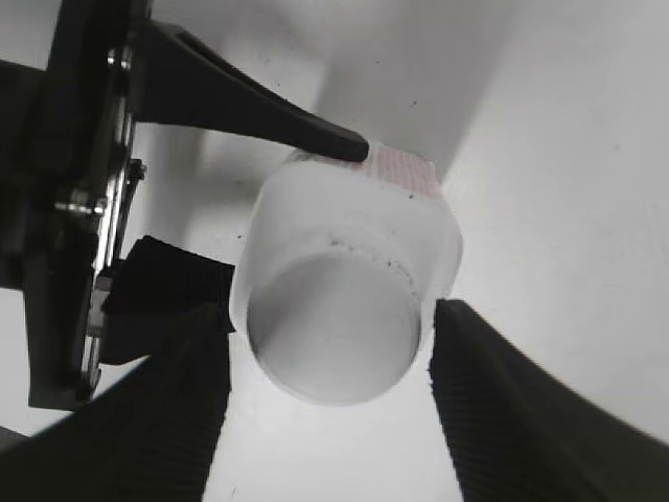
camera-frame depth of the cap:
0.109 m.
